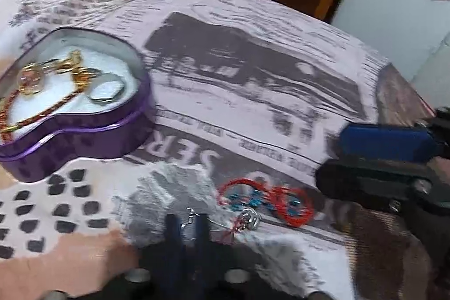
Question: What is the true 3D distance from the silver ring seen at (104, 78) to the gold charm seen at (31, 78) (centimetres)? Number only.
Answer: 5.2

